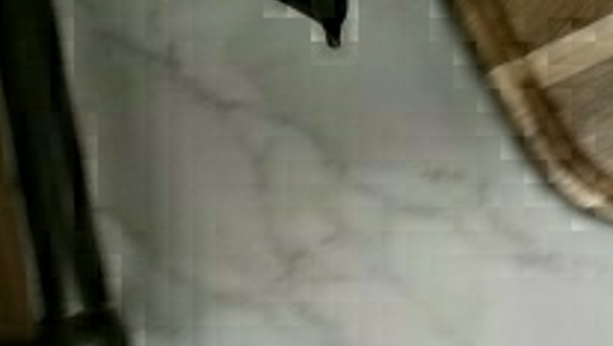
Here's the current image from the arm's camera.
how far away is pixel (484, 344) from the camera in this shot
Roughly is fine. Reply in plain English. The depth is 36 cm.
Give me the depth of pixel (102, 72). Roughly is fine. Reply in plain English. Approximately 38 cm.
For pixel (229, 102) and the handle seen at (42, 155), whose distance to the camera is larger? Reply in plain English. Looks like pixel (229, 102).
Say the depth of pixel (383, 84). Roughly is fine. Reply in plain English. About 37 cm.
